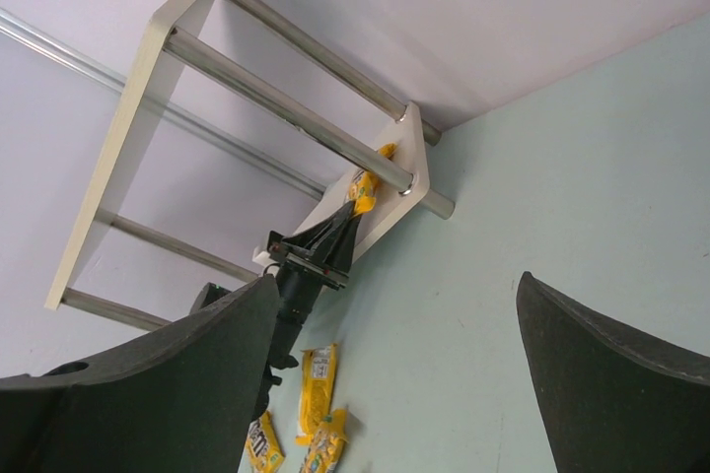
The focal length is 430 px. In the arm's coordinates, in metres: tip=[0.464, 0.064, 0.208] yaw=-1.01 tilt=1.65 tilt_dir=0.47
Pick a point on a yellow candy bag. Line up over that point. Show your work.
Yellow candy bag: pixel (327, 440)
Spot straight below the gripper: (668, 426)
Offset right in the picture ≈ -0.328 m
Offset up in the picture ≈ 0.078 m (measured parallel to the ground, though from here the point appears below the landing spot)
Picture right, in the arm's axes = (cos(yaw), sin(yaw)) = (cos(-1.01), sin(-1.01)) = (0.532, -0.847)
Picture up, in the arm's axes = (-sin(yaw), cos(yaw)) = (0.847, 0.532)
Move = offset right · picture right + offset up · picture up = -0.328 · (0.532, -0.847) + 0.078 · (0.847, 0.532) = (-0.108, 0.319) m
Target = tip + move = (0.464, 0.064) + (-0.108, 0.319) = (0.356, 0.383) m
Distance to move = √((-0.108)² + 0.319²) = 0.337 m
Lined up already (within 0.02 m)? 0.337 ≥ 0.02, so no
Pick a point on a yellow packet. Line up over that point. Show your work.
Yellow packet: pixel (319, 362)
Spot straight below the gripper: (668, 426)
Offset right in the picture ≈ -0.369 m
Offset up in the picture ≈ 0.189 m
Picture right, in the arm's axes = (cos(yaw), sin(yaw)) = (cos(-1.01), sin(-1.01)) = (0.532, -0.847)
Picture up, in the arm's axes = (-sin(yaw), cos(yaw)) = (0.847, 0.532)
Move = offset right · picture right + offset up · picture up = -0.369 · (0.532, -0.847) + 0.189 · (0.847, 0.532) = (-0.036, 0.413) m
Target = tip + move = (0.464, 0.064) + (-0.036, 0.413) = (0.428, 0.477) m
Distance to move = √((-0.036)² + 0.413²) = 0.415 m
Lined up already (within 0.02 m)? 0.415 ≥ 0.02, so no
